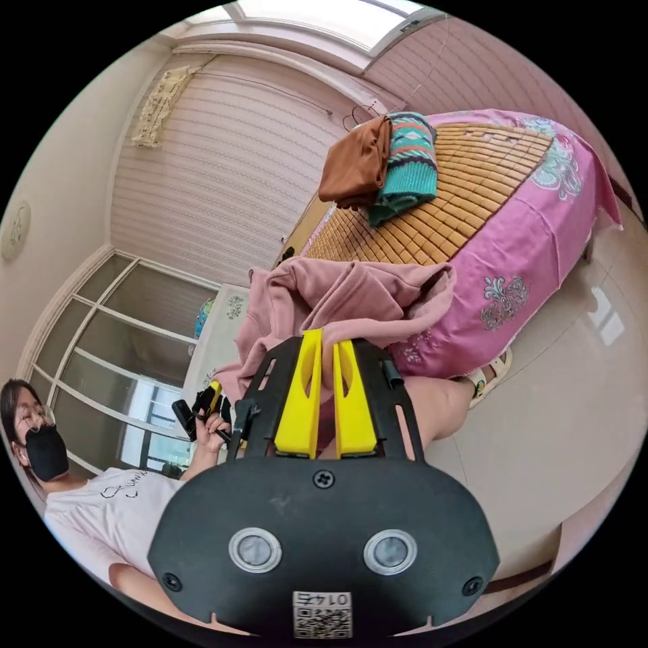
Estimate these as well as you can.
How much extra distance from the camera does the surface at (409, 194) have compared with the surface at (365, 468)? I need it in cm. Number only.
30.1
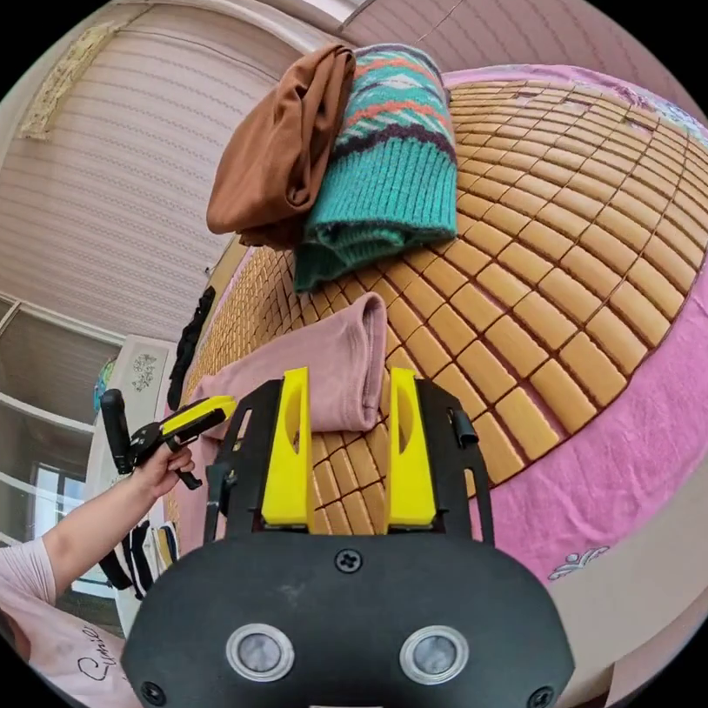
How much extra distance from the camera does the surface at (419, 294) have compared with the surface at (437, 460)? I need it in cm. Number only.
12.3
